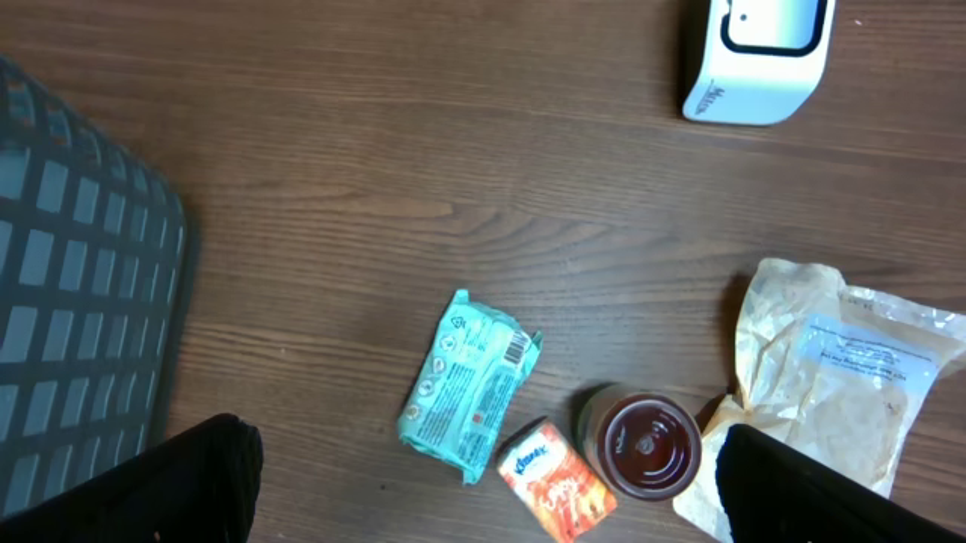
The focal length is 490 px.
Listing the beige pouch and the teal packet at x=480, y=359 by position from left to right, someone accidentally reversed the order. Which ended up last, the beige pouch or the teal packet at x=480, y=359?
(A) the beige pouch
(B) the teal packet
(B) the teal packet
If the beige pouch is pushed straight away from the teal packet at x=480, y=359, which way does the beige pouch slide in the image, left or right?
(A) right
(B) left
(A) right
